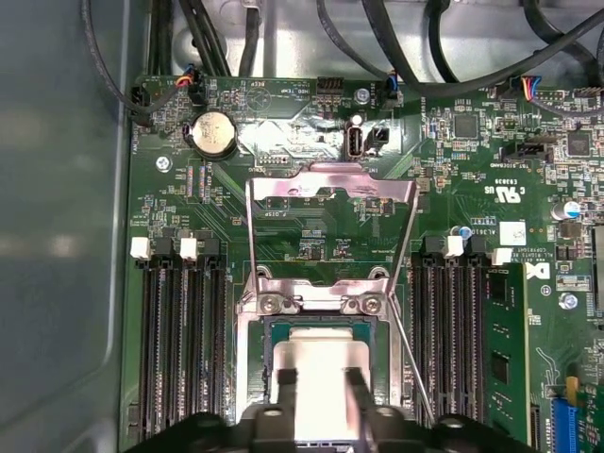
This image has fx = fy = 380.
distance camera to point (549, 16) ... 20.6 centimeters
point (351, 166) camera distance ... 12.4 centimeters
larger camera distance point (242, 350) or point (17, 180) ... Point (242, 350)
